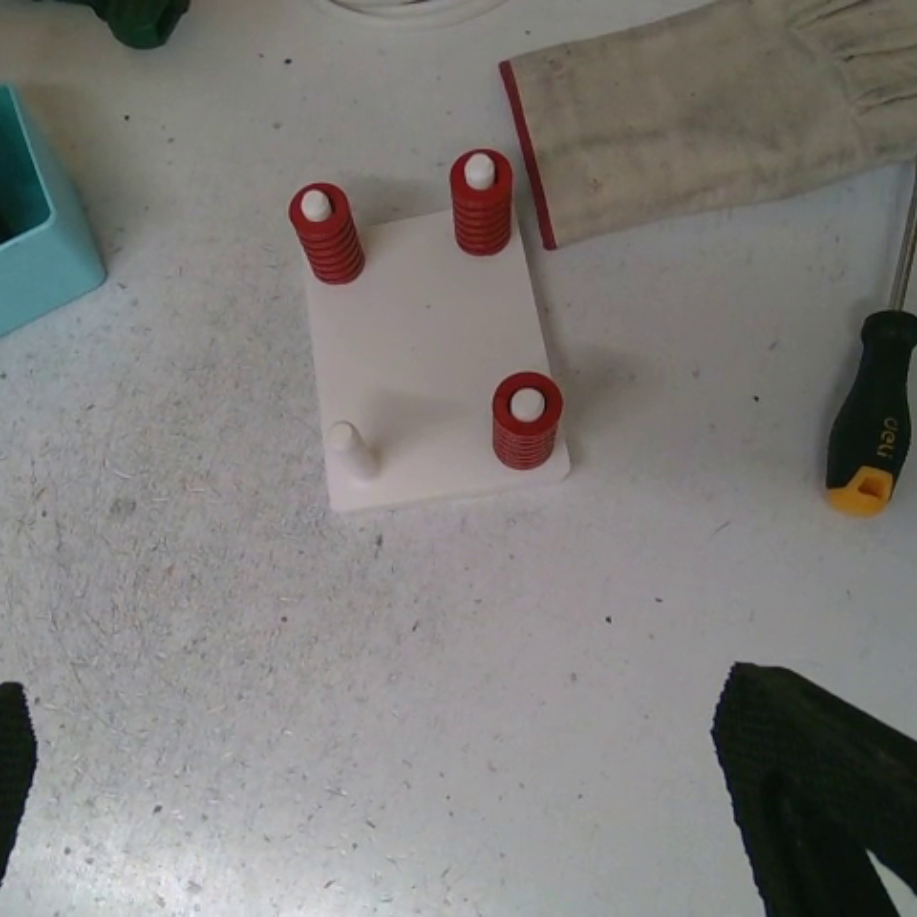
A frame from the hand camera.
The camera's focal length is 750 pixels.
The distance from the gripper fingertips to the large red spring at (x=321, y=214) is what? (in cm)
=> The gap between the jaw tips and the large red spring at (x=321, y=214) is about 30.4 cm.
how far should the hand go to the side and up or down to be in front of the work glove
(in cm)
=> Depth aside, aligning with the work glove needs a move of 19.3 cm to the right and 6.3 cm up.
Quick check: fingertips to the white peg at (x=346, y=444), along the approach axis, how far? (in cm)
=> The fingertips would draw even with the white peg at (x=346, y=444) after a forward move of 22.0 cm.
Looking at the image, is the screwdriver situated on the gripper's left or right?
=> In this image, the screwdriver sits on the gripper's right.
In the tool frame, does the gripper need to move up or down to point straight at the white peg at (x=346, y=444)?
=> In the tool frame, pointing straight at the white peg at (x=346, y=444) requires the gripper to move down.
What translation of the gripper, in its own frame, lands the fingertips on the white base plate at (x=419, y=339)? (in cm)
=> The fingertips will meet the white base plate at (x=419, y=339) after a gripper-frame move of 2.9 cm to the right, 5.0 cm down and 30.8 cm forward.
